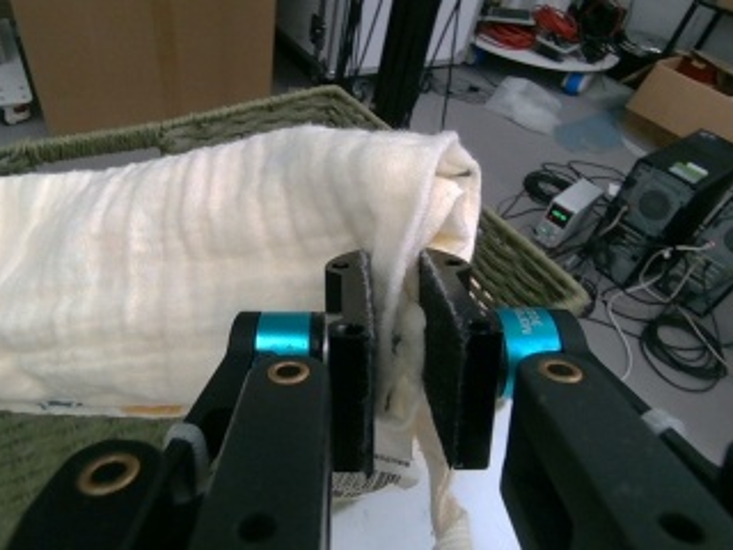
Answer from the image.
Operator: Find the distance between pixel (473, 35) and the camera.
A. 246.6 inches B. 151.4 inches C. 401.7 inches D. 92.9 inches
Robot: D. 92.9 inches
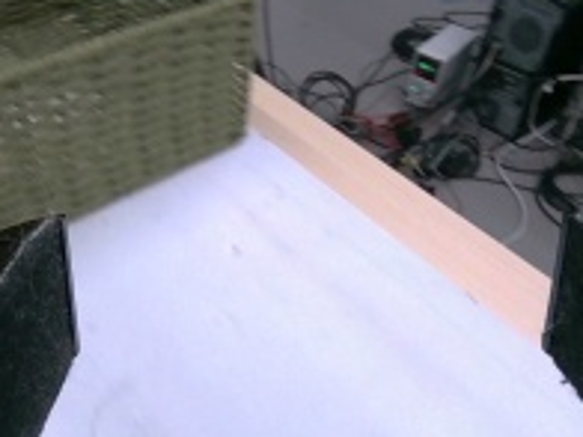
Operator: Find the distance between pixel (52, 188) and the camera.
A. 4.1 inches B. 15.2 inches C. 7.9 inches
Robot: B. 15.2 inches
